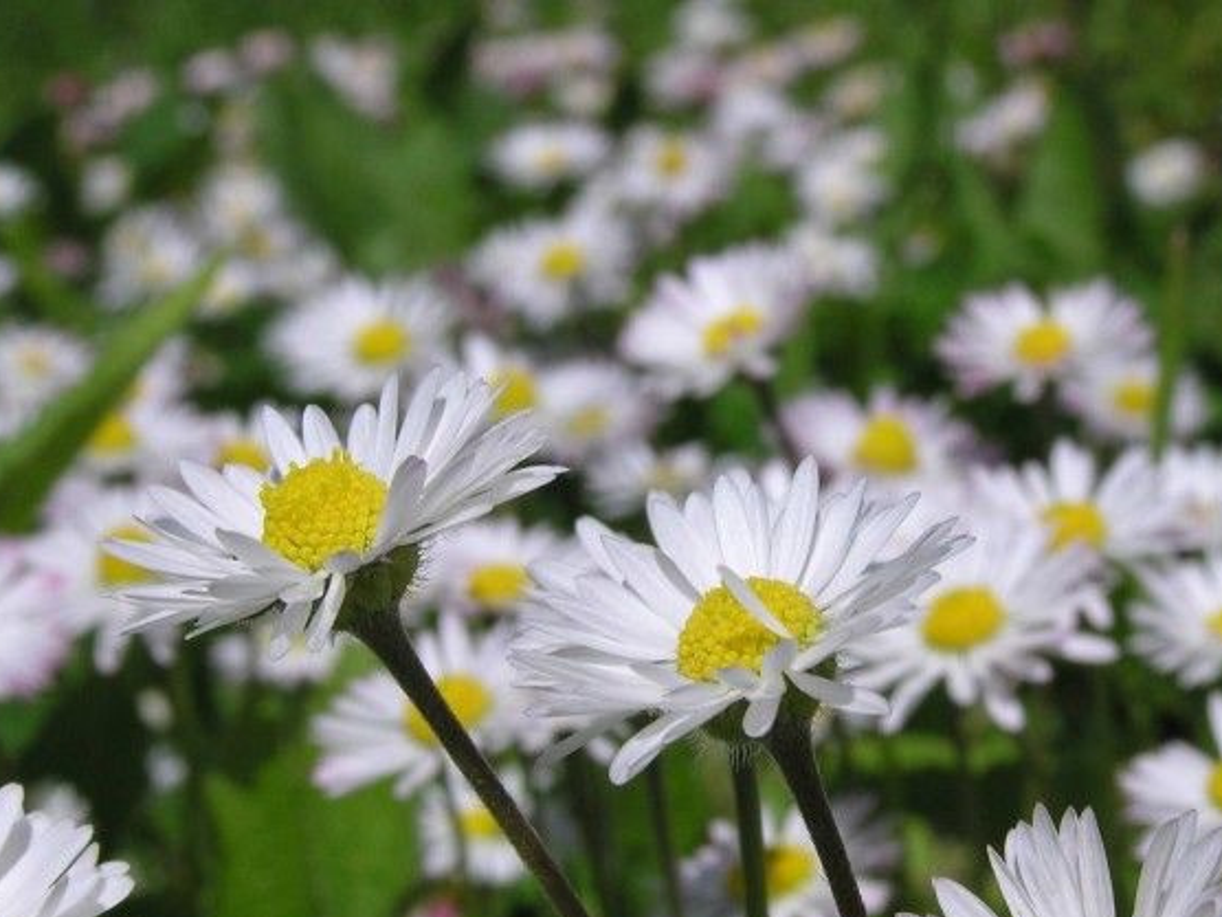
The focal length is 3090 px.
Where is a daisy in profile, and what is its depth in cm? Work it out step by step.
Pixel: (326, 509)
Endpoints: (128, 597), (524, 421)
Apparent size = √((524 - 128)² + (597 - 421)²) = 433 px
True size ≈ 2.3 cm
Distance from the camera = focal length · true size / apparent size = 3090 · 2.3 / 433 = 16.4 cm
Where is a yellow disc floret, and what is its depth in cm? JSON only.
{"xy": [741, 630], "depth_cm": 15.5}
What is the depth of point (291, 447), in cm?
17.6
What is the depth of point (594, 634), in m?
0.159
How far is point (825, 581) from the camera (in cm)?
16.0
